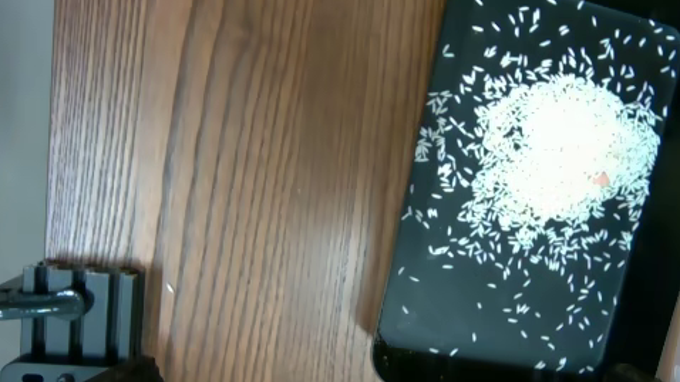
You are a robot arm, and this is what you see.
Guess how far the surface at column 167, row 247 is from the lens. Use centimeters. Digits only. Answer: 29.5
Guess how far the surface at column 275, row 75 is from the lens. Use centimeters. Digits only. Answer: 28.9
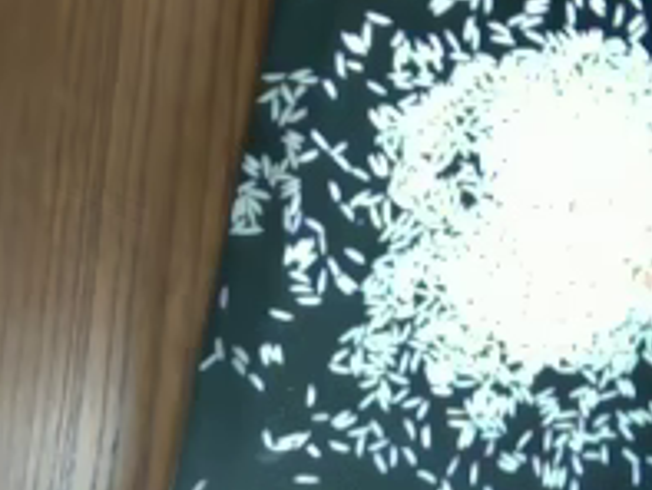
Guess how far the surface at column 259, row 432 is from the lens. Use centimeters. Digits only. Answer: 30.0
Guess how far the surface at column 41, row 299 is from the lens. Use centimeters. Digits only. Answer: 28.5
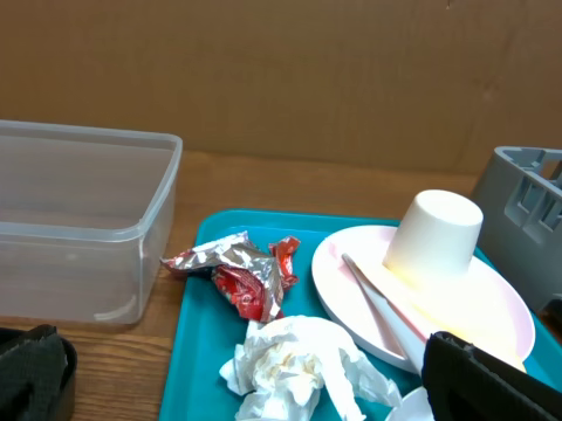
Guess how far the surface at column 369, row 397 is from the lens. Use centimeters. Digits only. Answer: 24.5
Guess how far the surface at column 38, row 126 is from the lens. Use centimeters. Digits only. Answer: 36.5
